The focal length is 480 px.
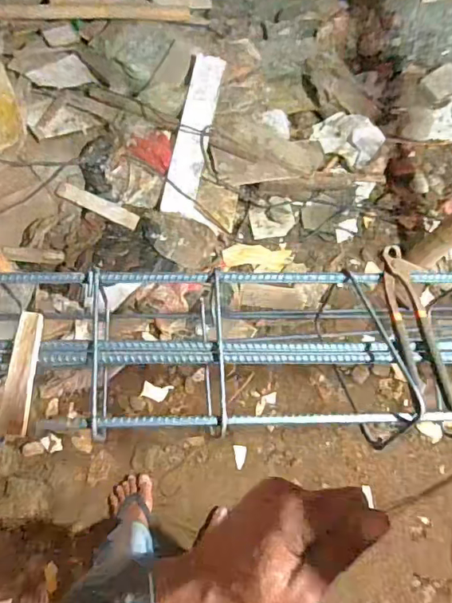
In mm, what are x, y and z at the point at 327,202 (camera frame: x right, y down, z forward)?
(324, -320, 1593)

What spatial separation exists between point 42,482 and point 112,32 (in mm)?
1468

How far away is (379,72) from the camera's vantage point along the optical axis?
1813 mm

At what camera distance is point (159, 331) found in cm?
143.2

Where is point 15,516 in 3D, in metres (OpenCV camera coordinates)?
(-0.561, 0.573, 1.243)

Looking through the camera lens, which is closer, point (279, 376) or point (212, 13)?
point (279, 376)

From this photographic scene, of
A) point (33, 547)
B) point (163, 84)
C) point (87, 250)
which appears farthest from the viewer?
point (163, 84)

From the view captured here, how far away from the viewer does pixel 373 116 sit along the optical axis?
1.696 metres

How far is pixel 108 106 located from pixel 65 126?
15.4 centimetres

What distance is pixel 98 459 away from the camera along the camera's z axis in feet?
4.275

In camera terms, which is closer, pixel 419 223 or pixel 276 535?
pixel 276 535

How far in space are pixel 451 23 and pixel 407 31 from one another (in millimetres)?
147

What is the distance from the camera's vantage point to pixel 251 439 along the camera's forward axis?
132.9 cm

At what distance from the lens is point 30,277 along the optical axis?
147.5 centimetres

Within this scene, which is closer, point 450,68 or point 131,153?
point 131,153

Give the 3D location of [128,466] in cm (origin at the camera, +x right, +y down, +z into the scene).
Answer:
(-27.2, 46.0, 132.6)

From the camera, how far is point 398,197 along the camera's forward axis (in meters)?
1.639

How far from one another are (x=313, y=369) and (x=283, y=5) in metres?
1.408

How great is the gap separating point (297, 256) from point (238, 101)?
53.6 centimetres

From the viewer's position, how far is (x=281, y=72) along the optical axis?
1770 mm

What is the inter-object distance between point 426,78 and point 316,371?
1.190 metres

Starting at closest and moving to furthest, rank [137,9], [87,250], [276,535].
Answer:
[276,535], [87,250], [137,9]

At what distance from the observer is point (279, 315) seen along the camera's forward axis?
4.830 ft
